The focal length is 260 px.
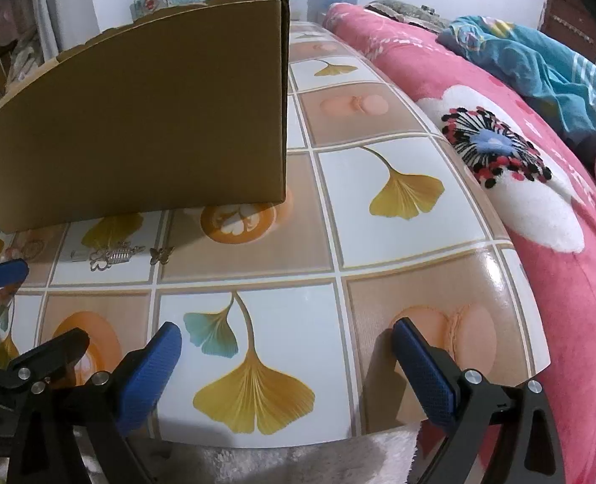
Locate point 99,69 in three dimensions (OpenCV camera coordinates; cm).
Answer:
(-7.7, -7.1, 6.2)

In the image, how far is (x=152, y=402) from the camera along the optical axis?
66 mm

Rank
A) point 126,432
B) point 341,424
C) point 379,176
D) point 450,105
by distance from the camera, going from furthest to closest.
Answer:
point 450,105 > point 379,176 > point 341,424 > point 126,432

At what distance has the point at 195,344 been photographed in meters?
0.108

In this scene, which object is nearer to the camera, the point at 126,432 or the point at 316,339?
the point at 126,432

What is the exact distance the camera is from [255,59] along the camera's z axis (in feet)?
0.258

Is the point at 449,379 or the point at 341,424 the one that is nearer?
the point at 449,379

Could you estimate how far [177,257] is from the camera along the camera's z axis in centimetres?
13.3

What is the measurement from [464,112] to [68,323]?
377mm

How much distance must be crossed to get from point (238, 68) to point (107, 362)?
153mm

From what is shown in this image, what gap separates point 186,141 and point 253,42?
5.7 centimetres

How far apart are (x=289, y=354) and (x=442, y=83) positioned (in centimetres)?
32.8

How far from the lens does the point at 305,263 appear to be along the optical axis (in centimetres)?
13.2

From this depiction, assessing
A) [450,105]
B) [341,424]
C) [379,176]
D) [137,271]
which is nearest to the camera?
[341,424]

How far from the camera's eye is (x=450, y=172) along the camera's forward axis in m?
0.147

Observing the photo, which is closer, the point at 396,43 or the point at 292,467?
the point at 292,467

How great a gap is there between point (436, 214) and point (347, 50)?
0.320m

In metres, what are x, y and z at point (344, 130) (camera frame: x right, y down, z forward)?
(0.036, -0.086, 0.184)

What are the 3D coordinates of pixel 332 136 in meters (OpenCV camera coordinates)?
(0.027, -0.079, 0.182)

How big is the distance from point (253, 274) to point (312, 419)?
0.250 ft

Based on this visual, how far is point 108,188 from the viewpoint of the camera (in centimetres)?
12.4

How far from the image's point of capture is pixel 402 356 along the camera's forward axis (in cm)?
9.4

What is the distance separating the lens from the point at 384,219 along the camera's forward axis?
137mm
